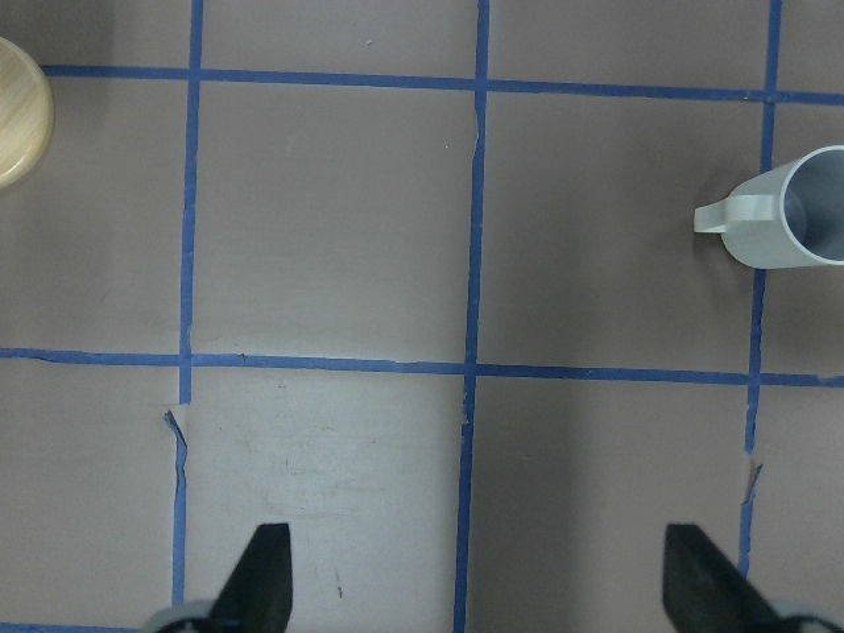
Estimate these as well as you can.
would 50 centimeters of forward travel leave the gripper short of the cup seen at (x=781, y=220)
Reply YES or NO.
=> NO.
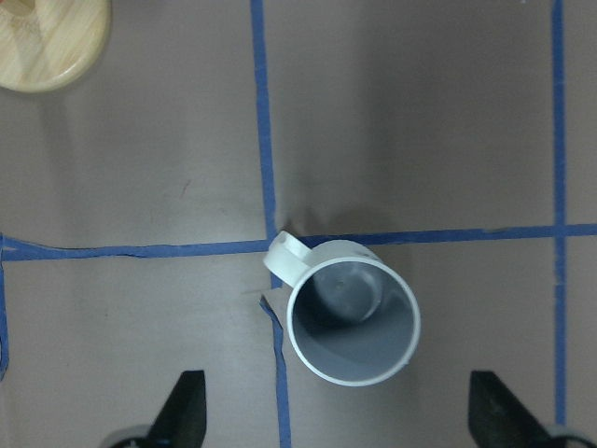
would 9 centimeters of forward travel leave the gripper short of the cup seen at (x=353, y=317)
Reply YES or NO.
=> YES.
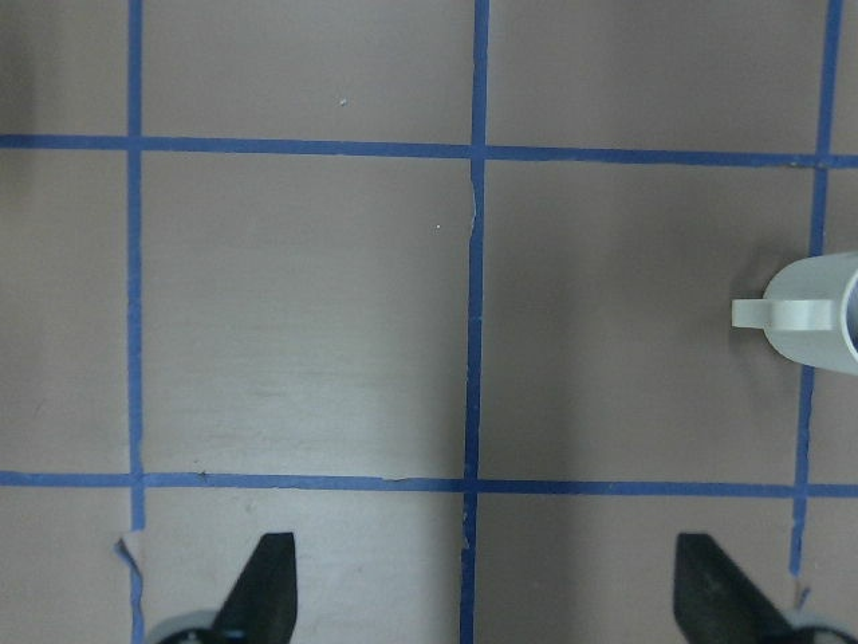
would 50 centimeters of forward travel leave the gripper short of the cup seen at (x=806, y=314)
Reply YES or NO.
=> NO.
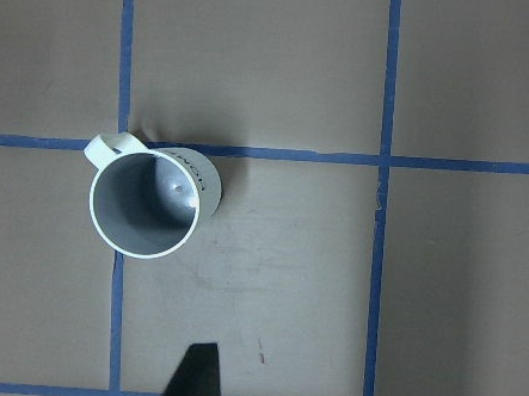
would 20 centimeters of forward travel leave the gripper short of the cup seen at (x=151, y=197)
Reply YES or NO.
=> YES.
